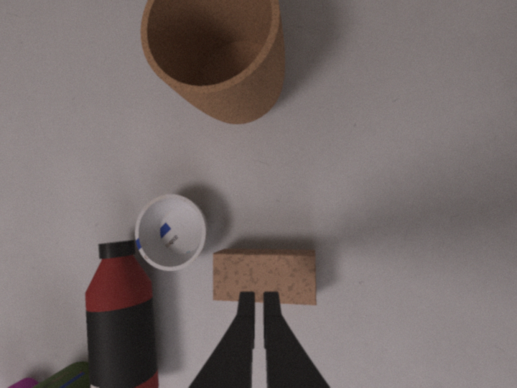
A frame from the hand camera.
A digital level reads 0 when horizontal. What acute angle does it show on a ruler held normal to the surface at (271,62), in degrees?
Approx. 0°
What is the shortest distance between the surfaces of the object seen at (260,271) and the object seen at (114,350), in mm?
Approx. 62 mm
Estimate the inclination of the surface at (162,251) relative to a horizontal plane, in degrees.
Approx. 63°
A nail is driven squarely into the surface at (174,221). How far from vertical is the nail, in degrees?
Approx. 0°
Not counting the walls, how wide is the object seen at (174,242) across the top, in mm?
Approx. 60 mm
